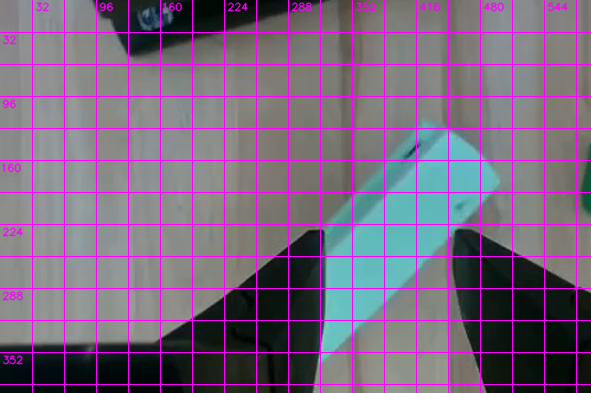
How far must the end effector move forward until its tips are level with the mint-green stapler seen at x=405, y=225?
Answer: 47 millimetres.
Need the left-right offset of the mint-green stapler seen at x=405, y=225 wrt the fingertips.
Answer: Right 11 millimetres.
